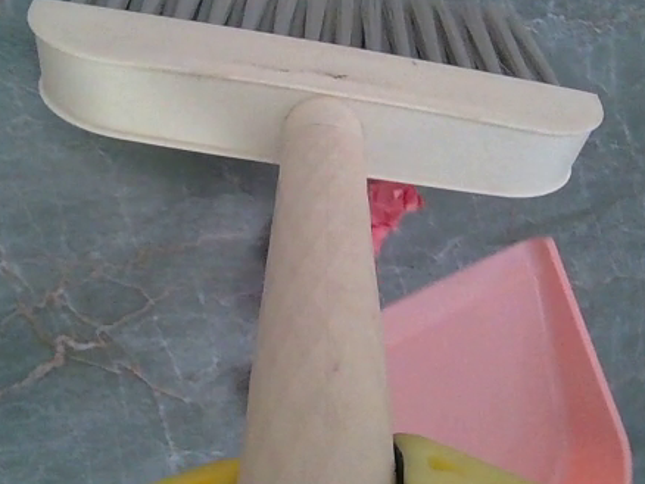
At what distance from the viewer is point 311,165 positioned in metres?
0.125

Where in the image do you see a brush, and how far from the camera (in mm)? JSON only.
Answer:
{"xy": [314, 111], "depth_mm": 140}

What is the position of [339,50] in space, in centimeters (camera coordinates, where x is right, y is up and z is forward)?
(0.4, 5.0, 15.2)

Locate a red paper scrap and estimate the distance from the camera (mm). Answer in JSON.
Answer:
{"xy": [390, 206], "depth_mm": 206}

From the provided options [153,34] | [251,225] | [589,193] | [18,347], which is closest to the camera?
[153,34]

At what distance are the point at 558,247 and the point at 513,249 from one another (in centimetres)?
2.7

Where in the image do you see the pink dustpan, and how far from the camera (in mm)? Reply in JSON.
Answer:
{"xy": [505, 375], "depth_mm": 253}

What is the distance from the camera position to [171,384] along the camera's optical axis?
191 millimetres

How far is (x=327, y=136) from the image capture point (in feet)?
0.438

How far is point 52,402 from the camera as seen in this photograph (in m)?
0.175

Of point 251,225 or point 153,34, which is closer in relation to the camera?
point 153,34

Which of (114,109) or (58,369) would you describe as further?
(58,369)

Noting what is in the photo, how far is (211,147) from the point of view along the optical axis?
155mm

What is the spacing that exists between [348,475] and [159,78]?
4.18 inches

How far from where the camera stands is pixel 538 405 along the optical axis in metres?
0.260

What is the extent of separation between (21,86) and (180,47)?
6.2 cm

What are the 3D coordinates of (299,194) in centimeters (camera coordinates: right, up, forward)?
(-0.5, 1.0, 11.8)

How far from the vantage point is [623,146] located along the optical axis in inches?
11.11

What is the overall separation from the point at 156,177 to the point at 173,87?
2.03 inches

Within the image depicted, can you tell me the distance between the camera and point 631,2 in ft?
0.925
